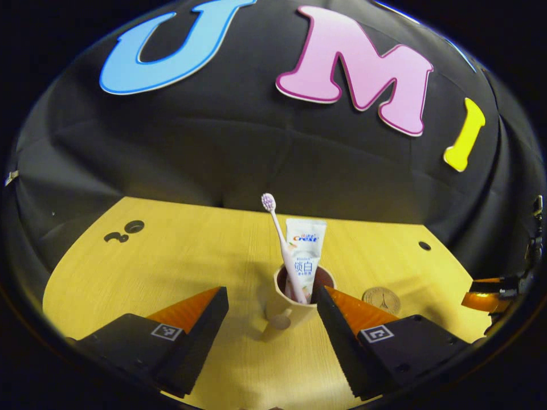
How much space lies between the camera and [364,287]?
28.1 cm

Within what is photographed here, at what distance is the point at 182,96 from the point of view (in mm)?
245

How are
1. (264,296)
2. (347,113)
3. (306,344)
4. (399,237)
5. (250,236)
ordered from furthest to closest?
(399,237), (250,236), (347,113), (264,296), (306,344)

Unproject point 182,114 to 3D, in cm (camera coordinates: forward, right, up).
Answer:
(26.9, -16.8, 19.3)

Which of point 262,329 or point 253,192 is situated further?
point 253,192

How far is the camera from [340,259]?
0.35m

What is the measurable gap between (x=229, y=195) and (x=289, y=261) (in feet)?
0.94

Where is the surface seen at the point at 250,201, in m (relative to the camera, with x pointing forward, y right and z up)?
(0.434, -0.054, 0.010)

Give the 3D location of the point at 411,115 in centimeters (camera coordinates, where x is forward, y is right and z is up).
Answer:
(27.1, 30.5, 22.8)

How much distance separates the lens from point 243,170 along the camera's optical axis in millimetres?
371

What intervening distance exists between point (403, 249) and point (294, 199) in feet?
1.15

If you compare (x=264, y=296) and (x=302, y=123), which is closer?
(x=264, y=296)

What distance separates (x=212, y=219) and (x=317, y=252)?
11.87 inches

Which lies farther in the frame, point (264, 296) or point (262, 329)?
point (264, 296)

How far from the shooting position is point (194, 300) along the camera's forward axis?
10.4 centimetres

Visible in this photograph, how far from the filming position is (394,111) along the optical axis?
0.889 feet

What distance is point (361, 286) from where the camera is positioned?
0.929 feet

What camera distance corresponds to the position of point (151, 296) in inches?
7.70

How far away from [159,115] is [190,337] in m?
0.38

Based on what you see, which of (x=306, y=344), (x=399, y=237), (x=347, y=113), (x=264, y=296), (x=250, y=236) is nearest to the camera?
(x=306, y=344)

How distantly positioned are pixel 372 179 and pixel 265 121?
0.29m

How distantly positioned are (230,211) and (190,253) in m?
0.18

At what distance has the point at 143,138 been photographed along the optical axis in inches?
11.27
